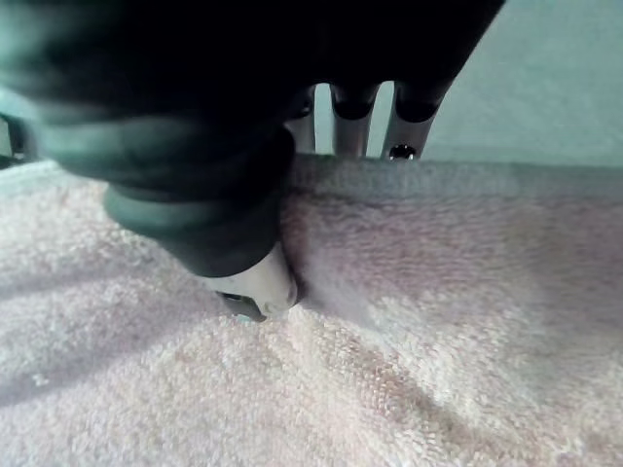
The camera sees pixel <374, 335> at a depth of 4.7 inches.
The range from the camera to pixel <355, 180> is 4.0 inches.
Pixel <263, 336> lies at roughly 5.2 inches from the camera.
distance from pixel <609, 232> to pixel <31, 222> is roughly 8.8 inches
